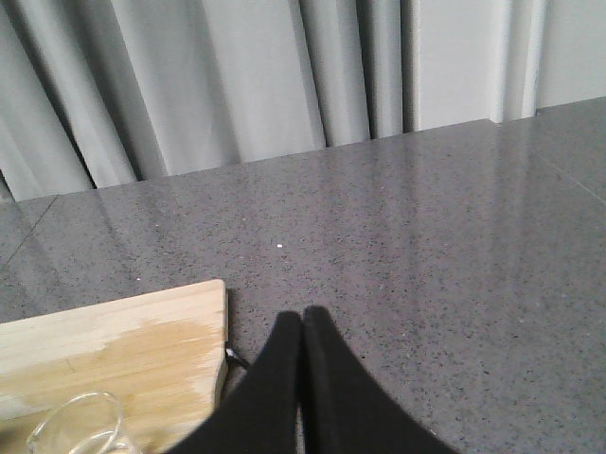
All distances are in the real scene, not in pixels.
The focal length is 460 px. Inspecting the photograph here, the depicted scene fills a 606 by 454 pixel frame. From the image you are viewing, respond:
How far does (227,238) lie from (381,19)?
366 millimetres

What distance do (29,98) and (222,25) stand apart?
279 millimetres

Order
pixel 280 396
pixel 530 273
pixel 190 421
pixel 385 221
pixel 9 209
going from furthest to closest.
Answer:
pixel 9 209 > pixel 385 221 > pixel 530 273 > pixel 190 421 > pixel 280 396

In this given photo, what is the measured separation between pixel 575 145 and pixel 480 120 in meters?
0.148

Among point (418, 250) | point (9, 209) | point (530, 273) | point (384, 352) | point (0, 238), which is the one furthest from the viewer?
point (9, 209)

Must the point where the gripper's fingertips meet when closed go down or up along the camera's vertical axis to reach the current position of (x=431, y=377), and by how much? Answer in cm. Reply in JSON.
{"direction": "down", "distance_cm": 8.3}

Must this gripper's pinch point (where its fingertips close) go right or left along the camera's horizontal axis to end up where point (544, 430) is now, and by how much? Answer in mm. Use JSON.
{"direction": "right", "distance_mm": 147}

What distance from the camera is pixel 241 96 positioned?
679mm

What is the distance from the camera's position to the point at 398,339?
369 millimetres

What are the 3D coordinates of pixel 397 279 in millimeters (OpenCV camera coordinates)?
(84, 58, 430)

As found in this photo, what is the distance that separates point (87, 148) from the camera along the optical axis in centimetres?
68.2

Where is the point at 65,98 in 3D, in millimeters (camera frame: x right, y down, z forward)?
(-333, -164, 647)

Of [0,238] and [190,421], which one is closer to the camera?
[190,421]

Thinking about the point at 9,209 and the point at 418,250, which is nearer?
the point at 418,250

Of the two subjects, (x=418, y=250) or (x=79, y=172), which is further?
(x=79, y=172)

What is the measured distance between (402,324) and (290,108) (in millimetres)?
400

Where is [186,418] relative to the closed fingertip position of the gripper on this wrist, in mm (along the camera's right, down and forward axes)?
(-82, 104, 197)

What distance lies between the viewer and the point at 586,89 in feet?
2.317

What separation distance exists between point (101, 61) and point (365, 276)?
0.477m

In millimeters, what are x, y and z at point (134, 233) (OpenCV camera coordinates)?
(-213, 20, 577)

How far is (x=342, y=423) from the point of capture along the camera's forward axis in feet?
0.223

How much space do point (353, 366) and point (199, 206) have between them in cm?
54.8

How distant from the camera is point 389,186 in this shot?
58.1 centimetres

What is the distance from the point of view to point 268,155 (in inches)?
28.45

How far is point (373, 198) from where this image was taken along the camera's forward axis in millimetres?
564

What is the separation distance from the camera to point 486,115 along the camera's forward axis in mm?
717

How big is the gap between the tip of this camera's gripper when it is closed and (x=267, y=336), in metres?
0.287
